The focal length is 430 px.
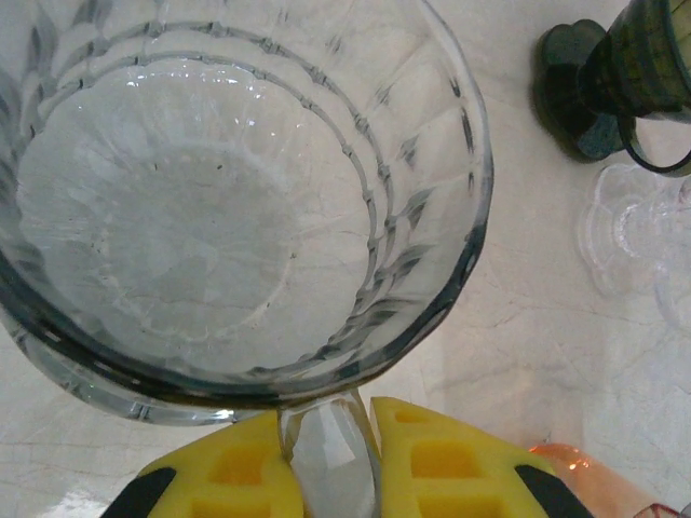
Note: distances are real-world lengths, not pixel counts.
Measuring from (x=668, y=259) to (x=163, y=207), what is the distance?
0.36 m

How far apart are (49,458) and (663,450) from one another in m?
0.38

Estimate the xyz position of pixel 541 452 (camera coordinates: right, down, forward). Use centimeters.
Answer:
(12.2, 11.6, 25.4)

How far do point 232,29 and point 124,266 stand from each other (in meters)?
0.10

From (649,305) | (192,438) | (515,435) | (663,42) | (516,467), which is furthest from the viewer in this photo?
(649,305)

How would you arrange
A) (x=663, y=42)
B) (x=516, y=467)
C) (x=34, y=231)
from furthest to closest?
1. (x=663, y=42)
2. (x=34, y=231)
3. (x=516, y=467)

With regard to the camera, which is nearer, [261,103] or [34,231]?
[34,231]

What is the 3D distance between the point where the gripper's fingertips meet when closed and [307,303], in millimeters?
96

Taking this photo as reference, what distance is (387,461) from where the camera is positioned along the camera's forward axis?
0.07 metres

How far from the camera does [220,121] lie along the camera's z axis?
0.18 meters

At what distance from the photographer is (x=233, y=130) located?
7.20 inches

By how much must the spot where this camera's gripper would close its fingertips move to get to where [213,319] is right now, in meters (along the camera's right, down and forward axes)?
(-0.053, -0.011, 0.081)

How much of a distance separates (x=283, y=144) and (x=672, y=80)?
0.631 ft

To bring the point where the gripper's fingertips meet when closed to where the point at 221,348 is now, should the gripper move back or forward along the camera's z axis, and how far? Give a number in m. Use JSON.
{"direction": "forward", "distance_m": 0.078}

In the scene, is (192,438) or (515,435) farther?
(515,435)

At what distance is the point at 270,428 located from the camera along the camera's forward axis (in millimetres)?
75

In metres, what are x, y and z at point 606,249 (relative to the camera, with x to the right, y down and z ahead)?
(0.186, -0.007, 0.293)

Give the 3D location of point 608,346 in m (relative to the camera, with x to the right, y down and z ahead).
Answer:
(0.184, 0.059, 0.287)

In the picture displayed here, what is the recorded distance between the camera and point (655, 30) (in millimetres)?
203

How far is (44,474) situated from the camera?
154 millimetres

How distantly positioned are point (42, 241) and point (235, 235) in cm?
7.1

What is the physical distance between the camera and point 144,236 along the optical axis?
169mm

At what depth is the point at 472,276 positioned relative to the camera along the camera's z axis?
9.55 inches

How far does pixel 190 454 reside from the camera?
6.6cm

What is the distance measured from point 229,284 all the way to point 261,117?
0.240ft

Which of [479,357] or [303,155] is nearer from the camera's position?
[303,155]

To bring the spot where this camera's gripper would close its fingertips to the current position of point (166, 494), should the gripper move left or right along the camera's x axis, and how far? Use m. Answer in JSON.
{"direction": "left", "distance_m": 0.024}
